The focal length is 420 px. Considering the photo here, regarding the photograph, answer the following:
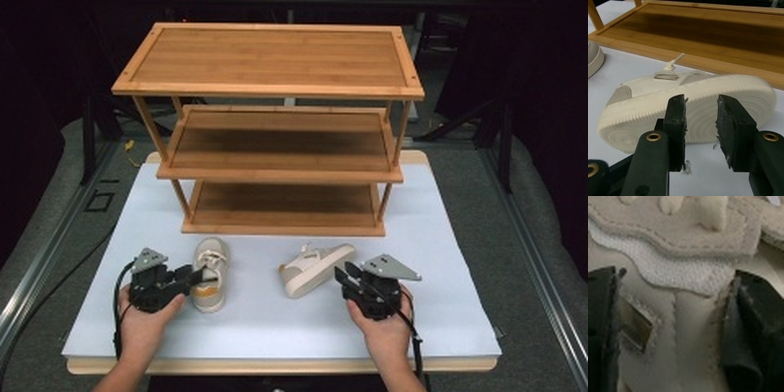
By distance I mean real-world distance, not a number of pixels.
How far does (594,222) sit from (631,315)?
3.0 centimetres

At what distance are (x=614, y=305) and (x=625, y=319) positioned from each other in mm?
12

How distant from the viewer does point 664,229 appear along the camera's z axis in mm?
107

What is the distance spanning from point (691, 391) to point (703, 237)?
0.121 feet

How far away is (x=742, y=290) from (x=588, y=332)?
37 millimetres

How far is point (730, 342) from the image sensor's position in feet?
0.295

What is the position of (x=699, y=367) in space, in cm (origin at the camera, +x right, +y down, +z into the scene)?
(0.3, 1.6, 9.3)

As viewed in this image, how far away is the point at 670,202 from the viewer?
0.385 feet

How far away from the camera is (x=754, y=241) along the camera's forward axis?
104 mm

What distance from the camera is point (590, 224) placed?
116mm

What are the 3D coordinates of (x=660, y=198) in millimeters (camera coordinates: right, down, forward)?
(-8, -28, 121)

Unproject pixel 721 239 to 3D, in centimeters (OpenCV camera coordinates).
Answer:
(0.8, -1.3, 10.4)

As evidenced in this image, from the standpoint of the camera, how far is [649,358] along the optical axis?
10.0cm

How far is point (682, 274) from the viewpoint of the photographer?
100 mm

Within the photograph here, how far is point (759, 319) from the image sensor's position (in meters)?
0.084

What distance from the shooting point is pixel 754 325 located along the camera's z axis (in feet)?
0.283
